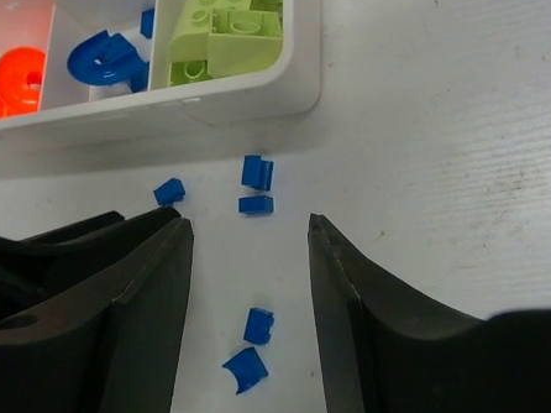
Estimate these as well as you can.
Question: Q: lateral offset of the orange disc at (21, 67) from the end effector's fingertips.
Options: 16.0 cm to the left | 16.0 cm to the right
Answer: 16.0 cm to the left

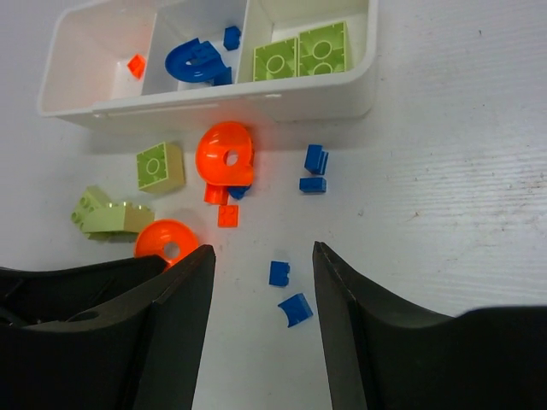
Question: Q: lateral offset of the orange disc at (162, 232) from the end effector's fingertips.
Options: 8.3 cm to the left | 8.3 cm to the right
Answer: 8.3 cm to the left

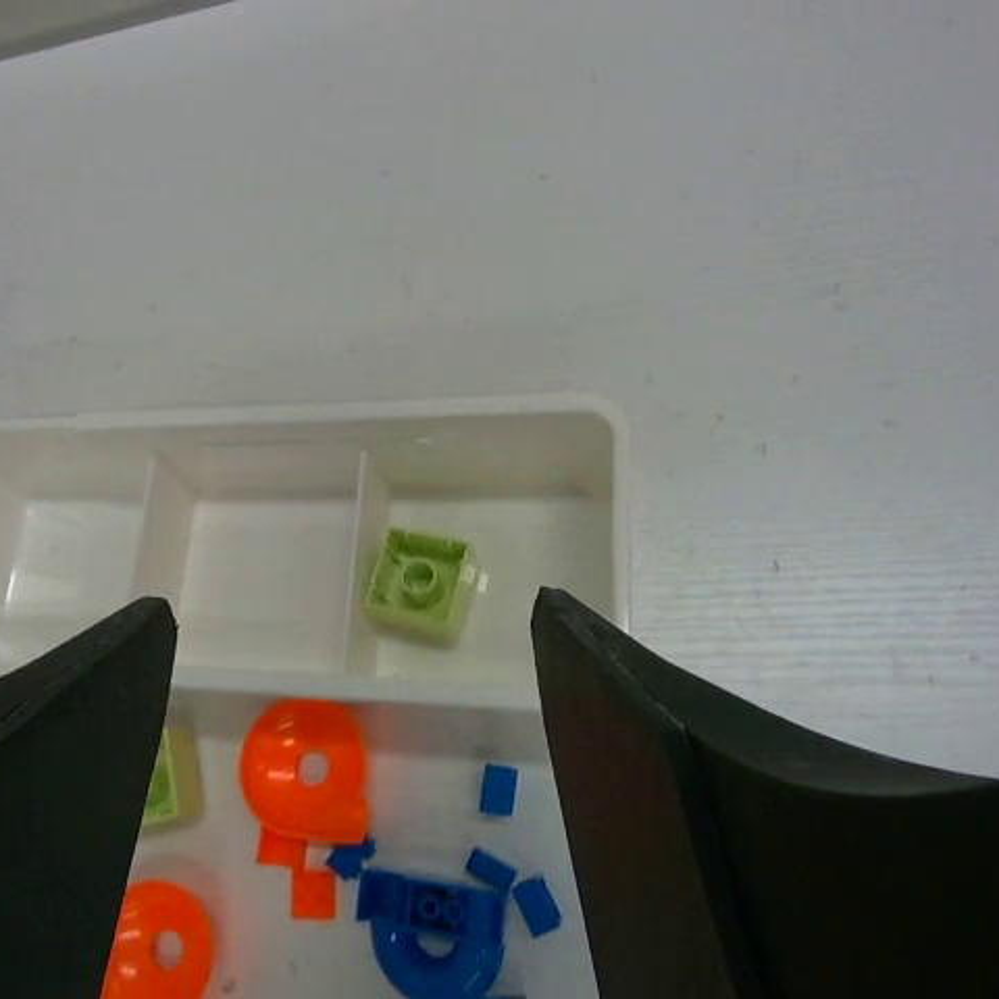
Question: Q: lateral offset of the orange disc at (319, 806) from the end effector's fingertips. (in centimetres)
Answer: 1.6 cm to the left

